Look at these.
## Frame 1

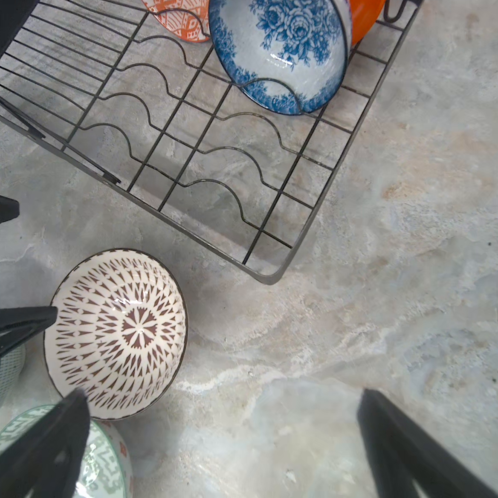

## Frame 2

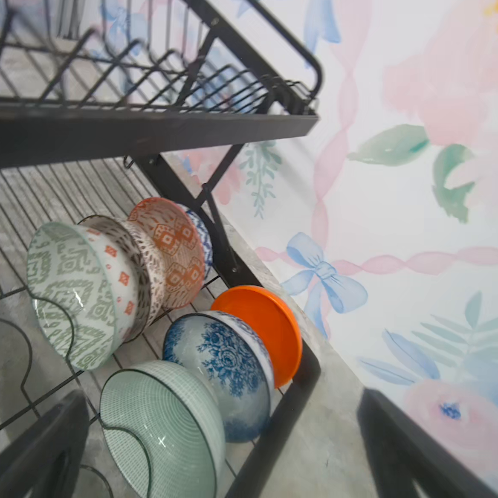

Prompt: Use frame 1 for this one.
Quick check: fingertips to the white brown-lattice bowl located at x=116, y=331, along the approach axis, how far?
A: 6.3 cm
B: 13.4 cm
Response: B

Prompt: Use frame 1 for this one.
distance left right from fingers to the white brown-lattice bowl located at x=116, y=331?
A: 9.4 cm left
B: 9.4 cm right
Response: A

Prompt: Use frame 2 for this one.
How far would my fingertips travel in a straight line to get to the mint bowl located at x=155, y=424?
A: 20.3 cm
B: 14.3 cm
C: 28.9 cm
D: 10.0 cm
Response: A

